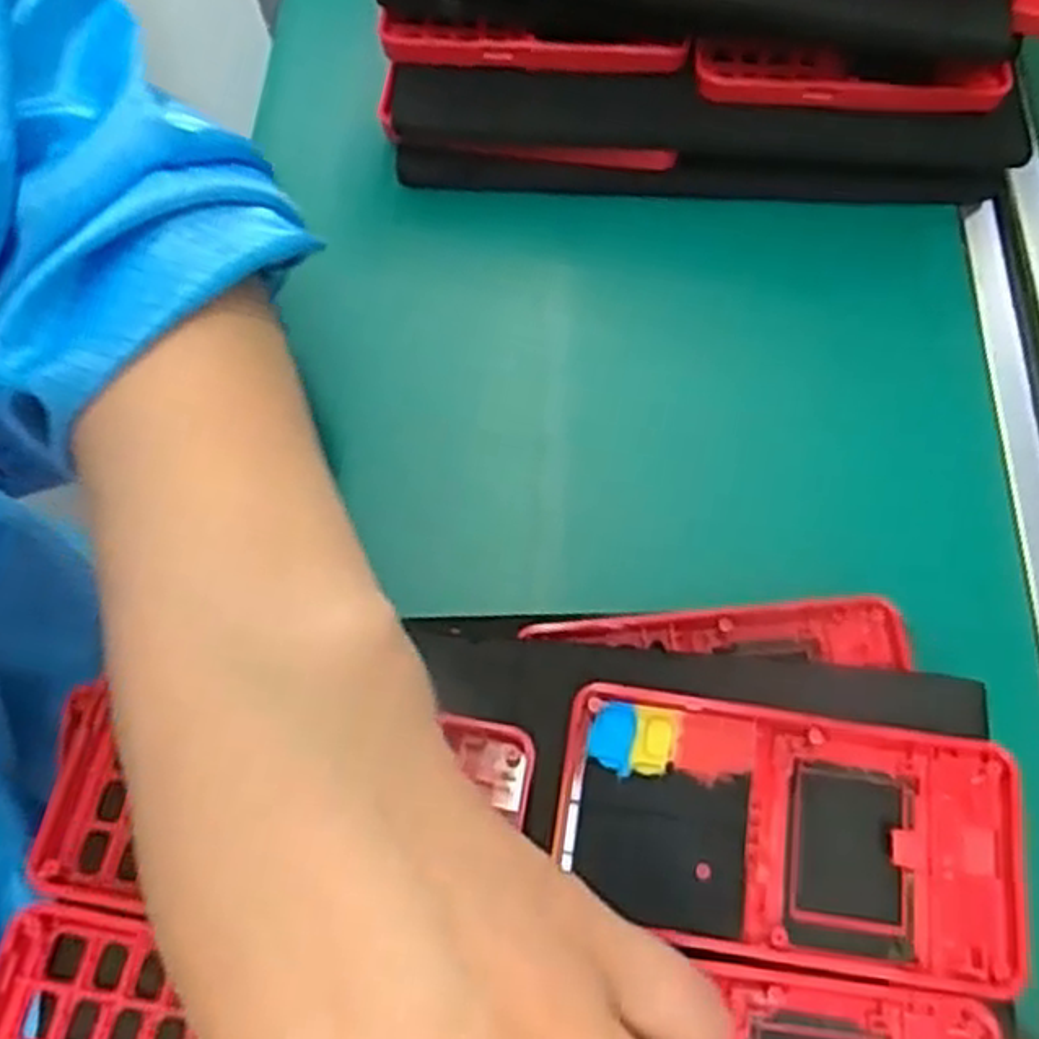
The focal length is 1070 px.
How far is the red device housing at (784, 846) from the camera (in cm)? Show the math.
Edge pixels: (556, 812), (1027, 884)
Real size ≈ 12.8 cm
Size in pixels = √((1027 - 556)² + (884 - 812)²) = 476 px
Distance from the camera = focal length · real size / size in pixels = 1070 · 12.8 / 476 = 28.8 cm
